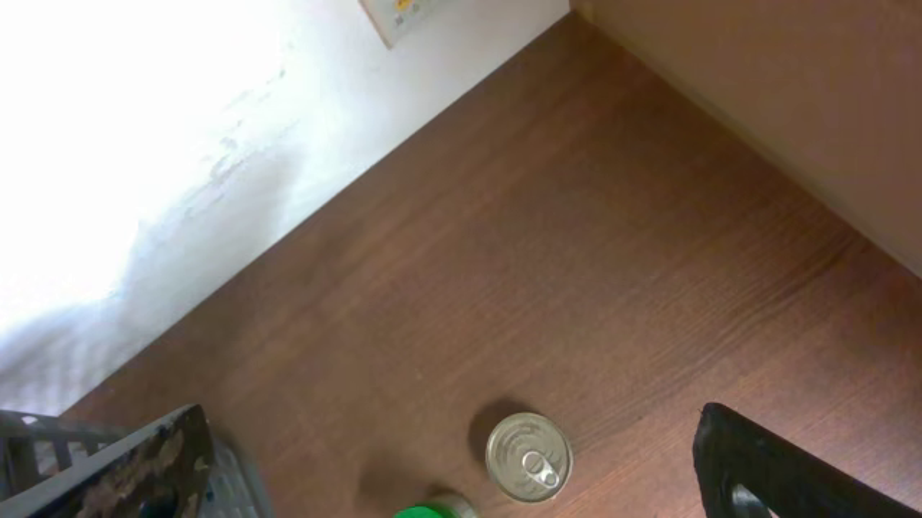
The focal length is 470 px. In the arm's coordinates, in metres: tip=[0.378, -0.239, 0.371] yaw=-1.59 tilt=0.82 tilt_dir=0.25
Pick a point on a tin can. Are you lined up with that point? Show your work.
Tin can: at (529, 453)
Going straight down, the gripper lands at: (569, 431)
Offset right in the picture ≈ -0.035 m
Offset up in the picture ≈ -0.020 m
Picture right, in the arm's axes = (cos(yaw), sin(yaw)) = (cos(-1.59), sin(-1.59)) = (-0.019, -1.000)
Picture up, in the arm's axes = (-sin(yaw), cos(yaw)) = (1.000, -0.019)
Move = offset right * picture right + offset up * picture up = -0.035 * (-0.019, -1.000) + (-0.020) * (1.000, -0.019) = (-0.019, 0.035) m
Goal = tip + move = (0.378, -0.239) + (-0.019, 0.035) = (0.359, -0.204) m
Length of the move = sqrt((-0.019)^2 + 0.035^2) = 0.040 m
Lined up (within 0.02 m)? 0.040 >= 0.02, so no
